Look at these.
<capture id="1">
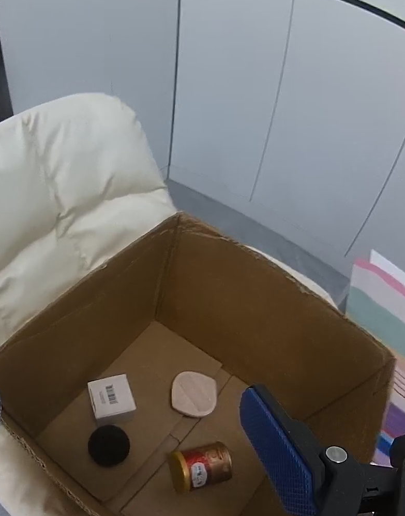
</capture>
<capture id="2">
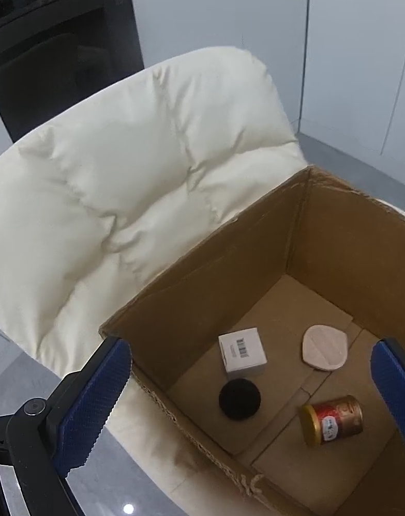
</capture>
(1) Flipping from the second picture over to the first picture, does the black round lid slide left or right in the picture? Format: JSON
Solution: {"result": "left"}
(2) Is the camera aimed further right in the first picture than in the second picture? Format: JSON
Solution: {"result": "yes"}
